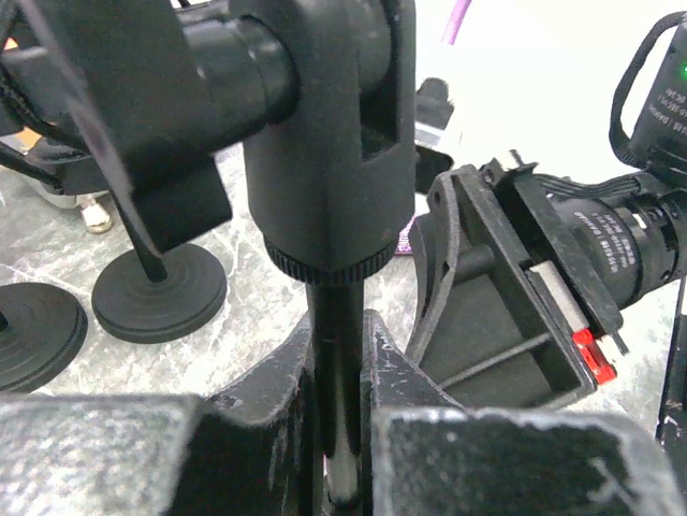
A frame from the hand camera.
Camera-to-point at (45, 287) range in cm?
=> 40.8
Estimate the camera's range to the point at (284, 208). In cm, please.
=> 7.6
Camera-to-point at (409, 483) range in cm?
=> 3.1
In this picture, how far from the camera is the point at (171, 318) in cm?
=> 39.0
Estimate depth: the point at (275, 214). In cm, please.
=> 7.8
